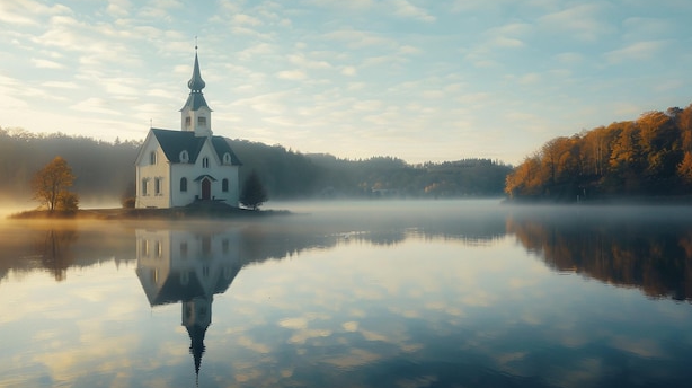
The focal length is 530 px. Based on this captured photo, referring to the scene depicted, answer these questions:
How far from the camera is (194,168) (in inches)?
2480

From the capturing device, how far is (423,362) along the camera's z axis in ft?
29.7

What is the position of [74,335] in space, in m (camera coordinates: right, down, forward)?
(-5.55, 2.90, 10.78)

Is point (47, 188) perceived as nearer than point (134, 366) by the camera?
No

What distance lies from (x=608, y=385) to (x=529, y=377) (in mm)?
1134

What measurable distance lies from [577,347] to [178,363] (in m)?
7.26

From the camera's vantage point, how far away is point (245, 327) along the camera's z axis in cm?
1127

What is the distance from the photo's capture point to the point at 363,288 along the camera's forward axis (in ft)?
52.0

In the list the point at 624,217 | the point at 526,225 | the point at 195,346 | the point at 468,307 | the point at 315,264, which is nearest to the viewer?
the point at 195,346

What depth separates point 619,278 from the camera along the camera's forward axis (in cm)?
1755

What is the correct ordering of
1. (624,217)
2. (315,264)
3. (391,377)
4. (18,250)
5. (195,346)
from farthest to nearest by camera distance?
1. (624,217)
2. (18,250)
3. (315,264)
4. (195,346)
5. (391,377)

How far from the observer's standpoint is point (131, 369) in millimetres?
8708

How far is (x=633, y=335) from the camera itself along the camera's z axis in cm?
1070

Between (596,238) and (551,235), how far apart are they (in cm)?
337

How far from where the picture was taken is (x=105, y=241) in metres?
30.0

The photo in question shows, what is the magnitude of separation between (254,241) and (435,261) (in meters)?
12.1

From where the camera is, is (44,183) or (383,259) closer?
(383,259)

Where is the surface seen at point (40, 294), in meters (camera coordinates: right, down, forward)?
(-8.55, 2.82, 14.69)

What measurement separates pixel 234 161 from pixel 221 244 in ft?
133

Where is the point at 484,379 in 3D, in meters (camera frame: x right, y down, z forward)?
(2.16, 2.90, 8.26)

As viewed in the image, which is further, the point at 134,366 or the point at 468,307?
the point at 468,307

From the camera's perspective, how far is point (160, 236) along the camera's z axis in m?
33.4

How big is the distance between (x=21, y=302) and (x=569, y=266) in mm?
18259
